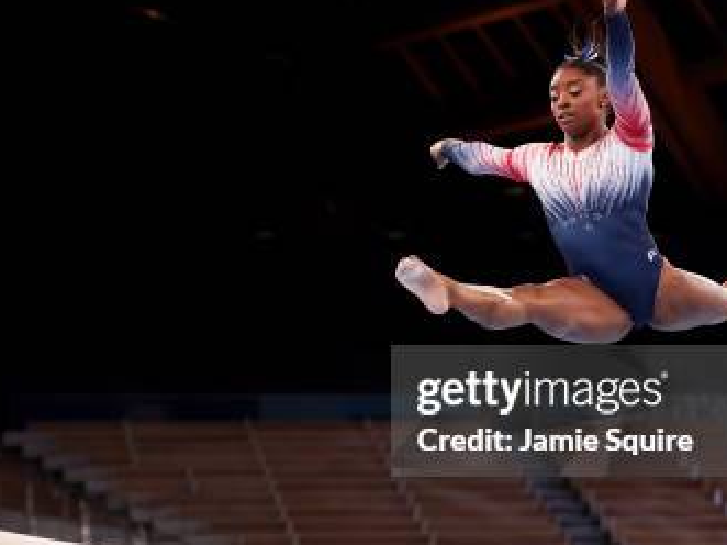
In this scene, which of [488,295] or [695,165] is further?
[695,165]

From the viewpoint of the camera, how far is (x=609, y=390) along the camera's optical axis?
39.6ft

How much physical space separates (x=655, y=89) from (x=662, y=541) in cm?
491

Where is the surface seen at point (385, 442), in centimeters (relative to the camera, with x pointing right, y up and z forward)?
(26, -203, 2661)

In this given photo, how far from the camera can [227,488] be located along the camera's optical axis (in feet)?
84.0

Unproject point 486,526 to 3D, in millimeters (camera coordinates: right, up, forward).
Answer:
(1360, -2809, 24749)

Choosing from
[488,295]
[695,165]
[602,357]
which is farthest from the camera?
[695,165]

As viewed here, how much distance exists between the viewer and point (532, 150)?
10.2 m

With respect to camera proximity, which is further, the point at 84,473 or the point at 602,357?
the point at 84,473

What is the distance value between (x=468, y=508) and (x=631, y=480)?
1.87 m

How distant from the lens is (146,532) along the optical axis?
79.8 feet

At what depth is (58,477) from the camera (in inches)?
1025

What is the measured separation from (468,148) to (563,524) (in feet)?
49.5

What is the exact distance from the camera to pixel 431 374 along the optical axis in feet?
42.7

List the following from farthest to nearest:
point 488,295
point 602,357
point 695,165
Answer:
1. point 695,165
2. point 602,357
3. point 488,295

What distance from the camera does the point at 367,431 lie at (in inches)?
1063

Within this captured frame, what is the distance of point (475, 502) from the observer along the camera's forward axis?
2521cm

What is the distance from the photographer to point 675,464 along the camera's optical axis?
12.7 m

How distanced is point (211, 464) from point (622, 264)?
1648cm

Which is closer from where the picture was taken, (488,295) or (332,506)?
(488,295)

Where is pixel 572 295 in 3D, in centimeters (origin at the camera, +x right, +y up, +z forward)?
(94, -10, 1010)

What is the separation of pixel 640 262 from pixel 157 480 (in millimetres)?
16211

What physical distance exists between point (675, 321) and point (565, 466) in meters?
2.84
